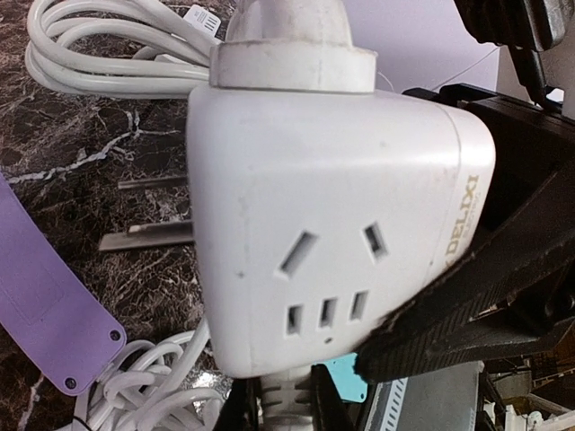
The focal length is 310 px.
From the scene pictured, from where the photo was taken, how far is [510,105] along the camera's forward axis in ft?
0.283

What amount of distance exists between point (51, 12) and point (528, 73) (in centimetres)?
18.7

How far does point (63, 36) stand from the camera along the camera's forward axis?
0.093 meters

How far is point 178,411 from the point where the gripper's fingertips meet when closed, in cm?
8.7

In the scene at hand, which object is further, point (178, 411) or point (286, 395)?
point (178, 411)

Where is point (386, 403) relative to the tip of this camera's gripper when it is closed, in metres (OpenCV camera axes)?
(0.133, 0.183, 0.234)

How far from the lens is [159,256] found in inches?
8.83

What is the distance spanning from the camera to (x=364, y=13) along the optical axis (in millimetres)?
486

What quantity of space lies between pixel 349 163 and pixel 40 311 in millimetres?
160

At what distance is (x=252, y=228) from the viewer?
0.043 metres

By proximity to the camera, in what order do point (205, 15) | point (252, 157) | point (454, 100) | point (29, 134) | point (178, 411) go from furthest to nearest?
point (205, 15) → point (29, 134) → point (178, 411) → point (454, 100) → point (252, 157)

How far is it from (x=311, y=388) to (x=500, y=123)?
3.90 inches

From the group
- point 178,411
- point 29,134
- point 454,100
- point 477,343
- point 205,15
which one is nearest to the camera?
point 477,343

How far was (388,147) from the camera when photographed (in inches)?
1.69

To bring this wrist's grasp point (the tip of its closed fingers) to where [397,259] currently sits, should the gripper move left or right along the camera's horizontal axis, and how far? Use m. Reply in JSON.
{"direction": "right", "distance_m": 0.019}

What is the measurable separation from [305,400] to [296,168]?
6.5 cm

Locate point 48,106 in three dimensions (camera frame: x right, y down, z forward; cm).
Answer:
(-19.2, -9.2, 19.6)

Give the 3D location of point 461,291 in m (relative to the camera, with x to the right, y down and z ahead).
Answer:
(0.037, 0.015, 0.054)

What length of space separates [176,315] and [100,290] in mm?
60

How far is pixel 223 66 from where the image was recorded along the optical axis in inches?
1.87

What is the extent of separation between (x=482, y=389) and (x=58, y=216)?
0.896 m

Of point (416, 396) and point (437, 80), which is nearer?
point (416, 396)

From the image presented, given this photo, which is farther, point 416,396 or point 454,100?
point 416,396

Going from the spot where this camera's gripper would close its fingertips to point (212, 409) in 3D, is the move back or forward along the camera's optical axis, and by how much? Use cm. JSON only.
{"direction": "forward", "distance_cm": 5.0}

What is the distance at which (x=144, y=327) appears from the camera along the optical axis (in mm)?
193

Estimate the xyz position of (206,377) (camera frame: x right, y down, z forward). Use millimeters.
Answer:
(-55, 121, 207)

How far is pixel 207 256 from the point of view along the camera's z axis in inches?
1.78
